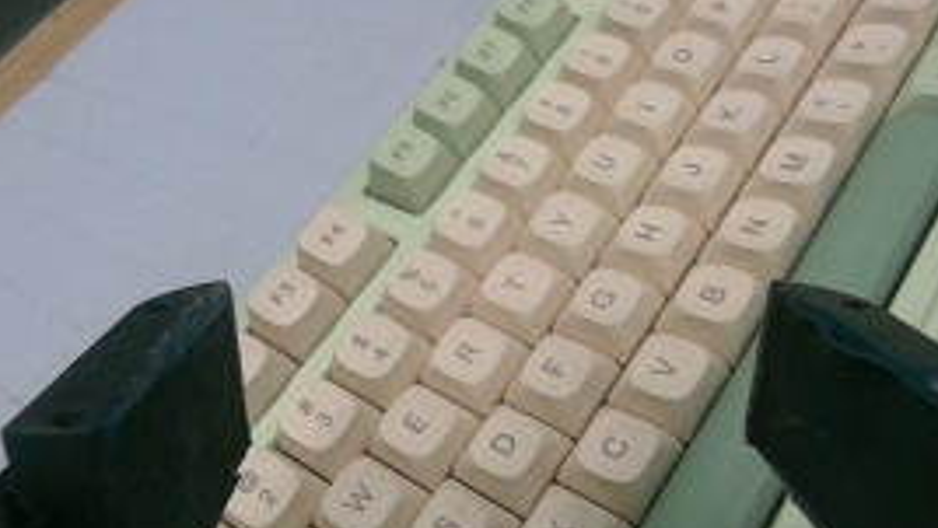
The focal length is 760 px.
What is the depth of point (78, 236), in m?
0.278
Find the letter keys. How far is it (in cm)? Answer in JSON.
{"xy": [558, 260], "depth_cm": 16.8}
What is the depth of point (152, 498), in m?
0.080
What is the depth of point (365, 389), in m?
0.162
